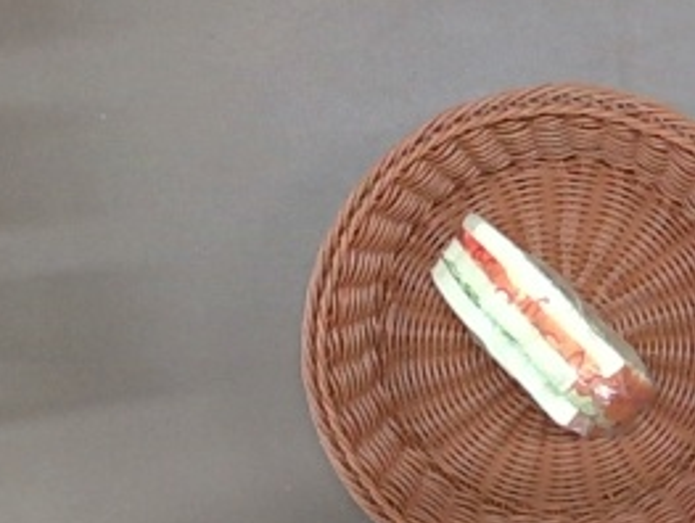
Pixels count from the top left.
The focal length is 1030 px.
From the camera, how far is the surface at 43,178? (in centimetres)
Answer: 68.1
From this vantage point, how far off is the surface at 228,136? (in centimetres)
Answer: 65.9
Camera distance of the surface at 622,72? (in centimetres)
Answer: 61.6
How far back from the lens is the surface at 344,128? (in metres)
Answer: 0.646
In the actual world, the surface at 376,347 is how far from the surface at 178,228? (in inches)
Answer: 5.7
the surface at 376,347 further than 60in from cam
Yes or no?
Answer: No.
